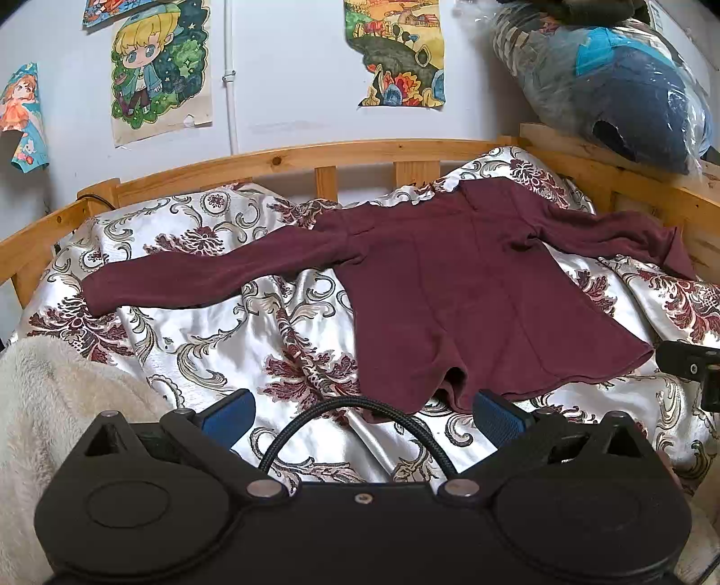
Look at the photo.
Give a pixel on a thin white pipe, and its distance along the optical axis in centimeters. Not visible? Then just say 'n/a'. column 231, row 72, 58.5cm
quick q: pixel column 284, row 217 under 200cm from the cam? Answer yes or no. yes
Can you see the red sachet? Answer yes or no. no
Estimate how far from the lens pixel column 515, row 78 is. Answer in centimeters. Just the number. 64.0
